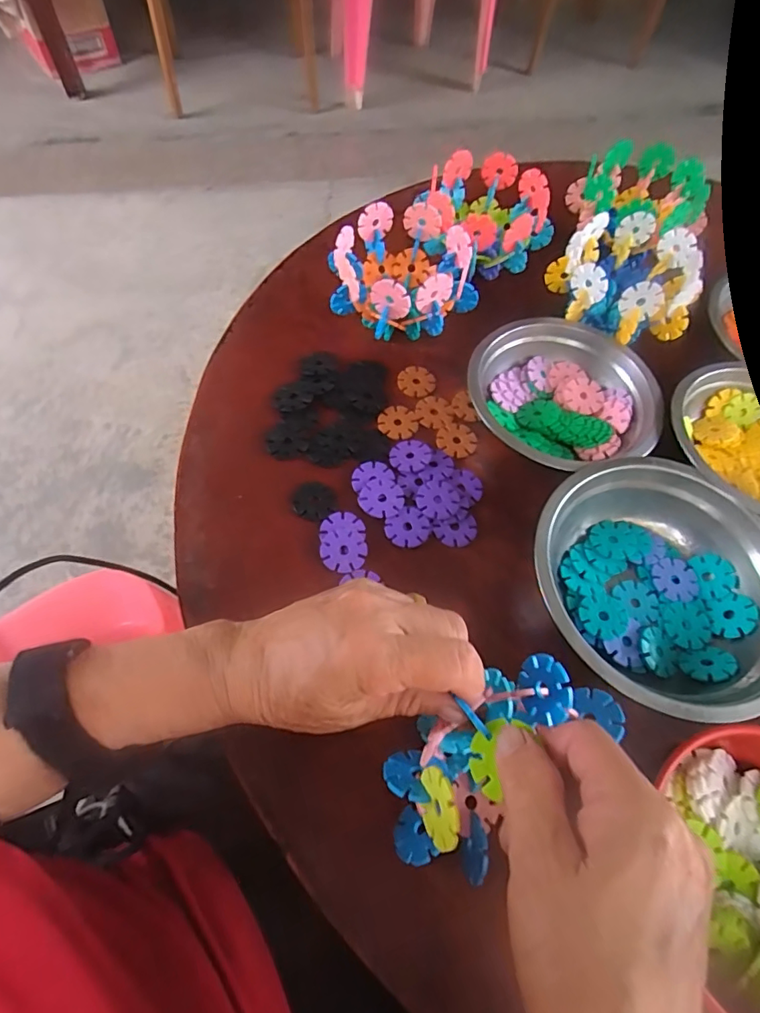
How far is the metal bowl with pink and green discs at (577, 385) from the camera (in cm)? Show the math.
Edge pixels: (468, 394), (661, 394)
Physical size ≈ 15.2 cm
Size in pixels = 661 - 468 = 193 px
Focal length ≈ 500 px
Depth = focal length × physical size / size in pixels = 500 × 15.2 / 193 = 39.4 cm
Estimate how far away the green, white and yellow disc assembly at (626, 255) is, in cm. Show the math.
Edge pixels: (624, 140), (624, 345)
Physical size ≈ 18.5 cm
Size in pixels = 345 - 140 = 205 px
Depth = focal length × physical size / size in pixels = 500 × 18.5 / 205 = 45.1 cm
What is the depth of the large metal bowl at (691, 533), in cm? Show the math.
Edge pixels: (654, 457), (654, 711)
Physical size ≈ 16.4 cm
Size in pixels = 711 - 457 = 254 px
Depth = focal length × physical size / size in pixels = 500 × 16.4 / 254 = 32.3 cm
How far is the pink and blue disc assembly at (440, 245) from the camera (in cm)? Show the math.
Edge pixels: (339, 315), (538, 168)
Physical size ≈ 21.8 cm
Size in pixels = √((538 - 339)² + (315 - 168)²) = 247 px
Depth = focal length × physical size / size in pixels = 500 × 21.8 / 247 = 44.1 cm
